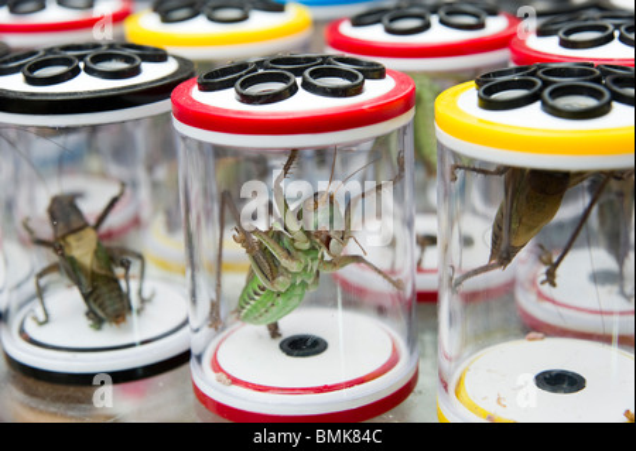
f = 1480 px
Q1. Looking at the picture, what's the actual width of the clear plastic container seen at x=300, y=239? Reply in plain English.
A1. Something like 0.057 m.

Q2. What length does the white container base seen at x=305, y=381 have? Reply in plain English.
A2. It's 0.056 m long.

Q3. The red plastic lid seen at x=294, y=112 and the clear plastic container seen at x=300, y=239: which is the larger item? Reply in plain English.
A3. That's the clear plastic container.

